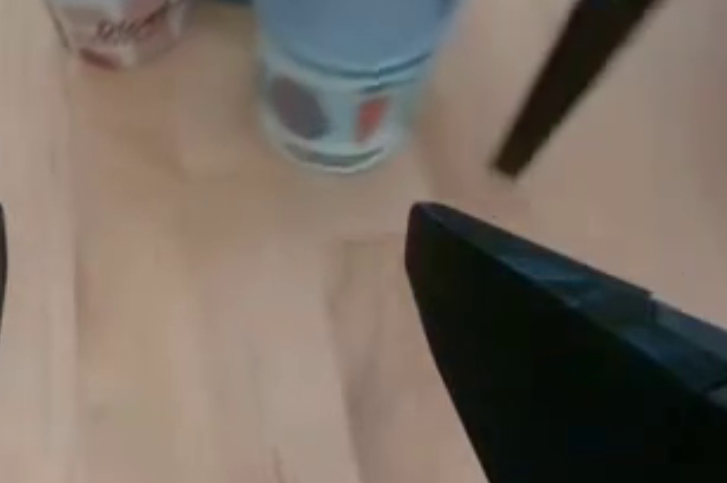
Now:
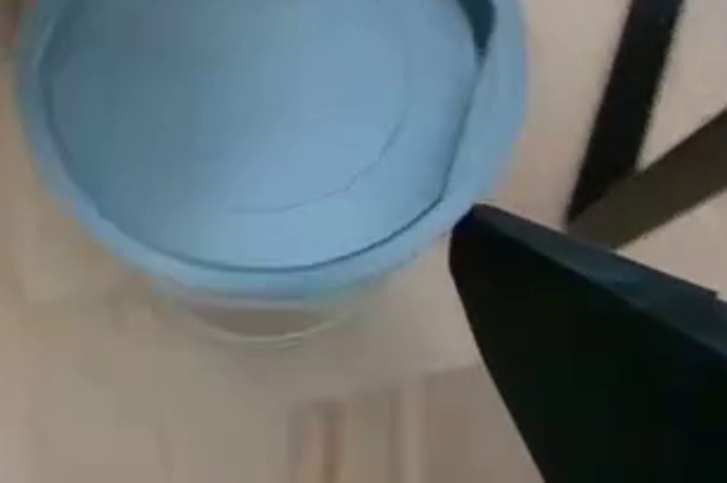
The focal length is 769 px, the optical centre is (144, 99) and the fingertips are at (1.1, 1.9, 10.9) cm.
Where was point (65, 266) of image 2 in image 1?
[208, 158]
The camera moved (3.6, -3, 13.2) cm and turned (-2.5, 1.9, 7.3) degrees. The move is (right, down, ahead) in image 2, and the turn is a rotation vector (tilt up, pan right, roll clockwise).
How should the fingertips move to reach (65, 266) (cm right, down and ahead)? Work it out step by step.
In image 1: (208, 158)
Lens distortion: small
Corrected for the turn = (208, 158) rotated by (2.5, -1.9, -7.3) degrees = (187, 117)
Parallax in y = 117 - 266 = -149 px
Pixels from centre = 117 - 99 = 18 px
Depth = (focal length * move down - pixels from centre * move ahead) / parallax = (769 * (-3) - 18 * 13.2) / (-149) = (-2307 - 237.6) / (-149) = -2544.6 / (-149) = 17.1 cm
Right of the camera = (x - centre x) * depth / focal length = (65 - 144) * 17.1 / 769 = -1.8 cm
Down from the camera = (y - centre y) * depth / focal length = (266 - 99) * 17.1 / 769 = 3.7 cm
From the fingertips = (right, down, depth) - fingertips = (-1.8, 3.7, 17.1) - (1.1, 1.9, 10.9) = (-2.9, 1.8, 6.2) cm
Would closing now pinch that exact spot? no
